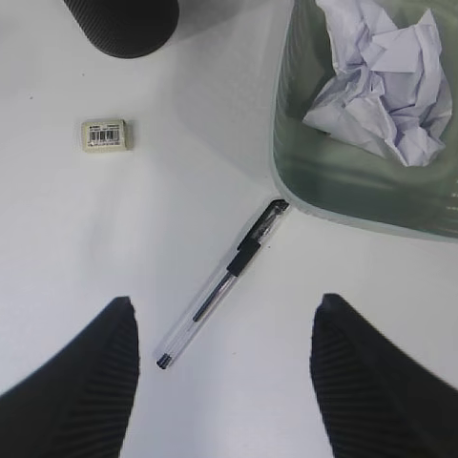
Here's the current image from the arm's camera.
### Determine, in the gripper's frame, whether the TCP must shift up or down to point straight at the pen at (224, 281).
down

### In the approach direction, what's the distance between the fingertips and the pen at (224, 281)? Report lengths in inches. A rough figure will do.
8

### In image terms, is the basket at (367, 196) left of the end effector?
no

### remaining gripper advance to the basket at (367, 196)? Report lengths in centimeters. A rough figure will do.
22

